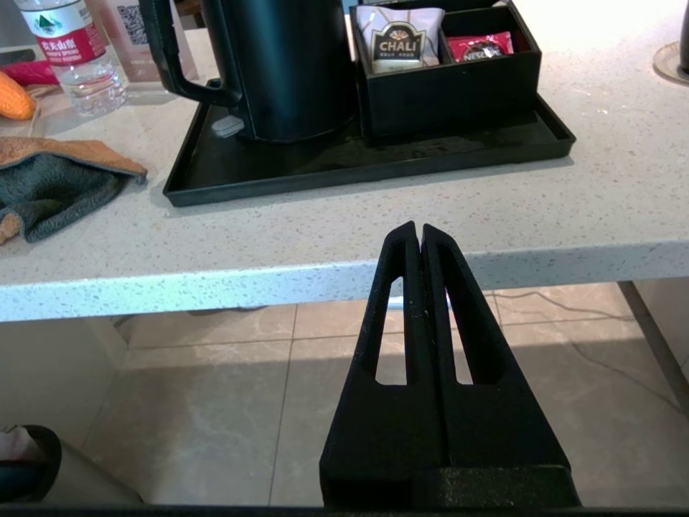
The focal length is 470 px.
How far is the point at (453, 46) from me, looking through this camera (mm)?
approx. 479 millimeters
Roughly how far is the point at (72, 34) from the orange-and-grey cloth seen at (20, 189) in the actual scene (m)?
approx. 0.211 meters
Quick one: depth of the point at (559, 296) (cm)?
approx. 137.3 centimeters
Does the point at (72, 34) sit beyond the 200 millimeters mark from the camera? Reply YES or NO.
YES
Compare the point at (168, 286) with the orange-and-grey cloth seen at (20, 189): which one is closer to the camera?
the point at (168, 286)
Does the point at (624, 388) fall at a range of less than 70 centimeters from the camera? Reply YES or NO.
NO
